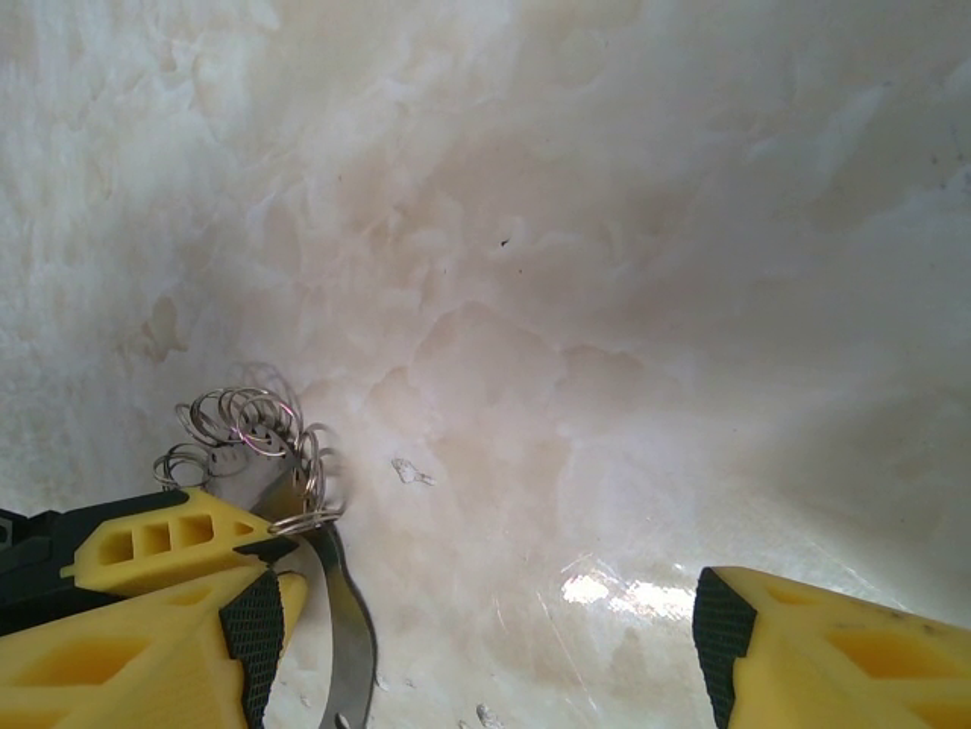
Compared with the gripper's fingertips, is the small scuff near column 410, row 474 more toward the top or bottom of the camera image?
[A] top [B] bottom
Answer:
A
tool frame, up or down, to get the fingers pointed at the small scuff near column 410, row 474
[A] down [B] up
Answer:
A
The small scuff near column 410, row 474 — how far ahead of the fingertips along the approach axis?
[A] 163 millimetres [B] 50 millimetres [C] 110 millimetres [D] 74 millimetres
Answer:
D
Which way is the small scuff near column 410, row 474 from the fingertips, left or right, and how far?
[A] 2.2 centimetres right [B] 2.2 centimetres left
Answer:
B
